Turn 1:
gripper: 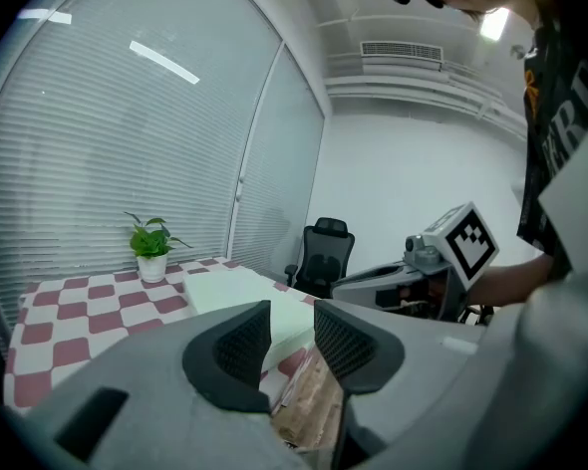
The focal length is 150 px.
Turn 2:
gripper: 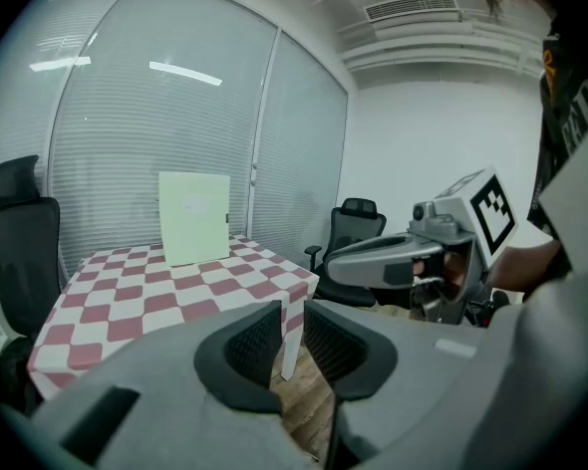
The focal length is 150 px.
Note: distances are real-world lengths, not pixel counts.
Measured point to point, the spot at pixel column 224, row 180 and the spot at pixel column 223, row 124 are 47.8 cm apart.
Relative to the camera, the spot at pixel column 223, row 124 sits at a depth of 67.0 cm.
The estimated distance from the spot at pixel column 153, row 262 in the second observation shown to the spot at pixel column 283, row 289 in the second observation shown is 49.5 cm.
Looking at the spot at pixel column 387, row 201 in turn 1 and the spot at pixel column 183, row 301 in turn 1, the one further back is the spot at pixel column 387, row 201 in turn 1.
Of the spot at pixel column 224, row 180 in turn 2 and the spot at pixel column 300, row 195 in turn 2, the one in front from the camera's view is the spot at pixel column 224, row 180 in turn 2.
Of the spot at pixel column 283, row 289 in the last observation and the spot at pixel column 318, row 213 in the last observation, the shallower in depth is the spot at pixel column 283, row 289 in the last observation.
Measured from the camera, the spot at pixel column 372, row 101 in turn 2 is 128.5 cm away.
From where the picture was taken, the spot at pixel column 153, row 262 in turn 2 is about 43.8 cm away.
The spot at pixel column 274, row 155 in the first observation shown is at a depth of 101.0 cm.
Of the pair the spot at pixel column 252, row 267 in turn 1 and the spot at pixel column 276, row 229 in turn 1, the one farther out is the spot at pixel column 276, row 229 in turn 1.
